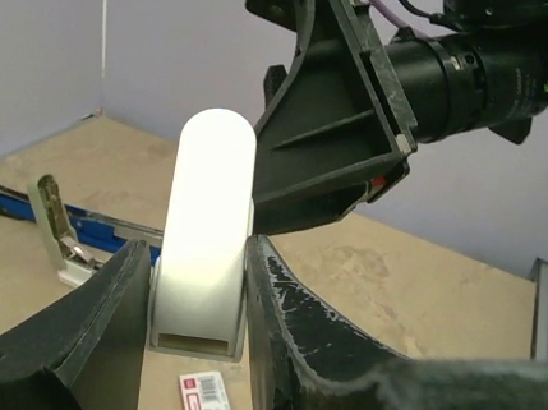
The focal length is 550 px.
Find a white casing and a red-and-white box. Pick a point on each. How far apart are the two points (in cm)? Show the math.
White casing: pixel (196, 290), depth ≈ 13.8 cm
Red-and-white box: pixel (203, 396), depth ≈ 45.9 cm
Offset in the image plane ≈ 16.8 cm
Depth offset = 45.9 - 13.8 = 32.1 cm
Straight-line distance = √(offset in the image plane² + depth offset²) = √(16.8² + 32.1²) = 36.2 cm
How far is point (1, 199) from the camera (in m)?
0.66
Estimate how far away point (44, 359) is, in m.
0.07
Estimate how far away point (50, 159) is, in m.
0.80
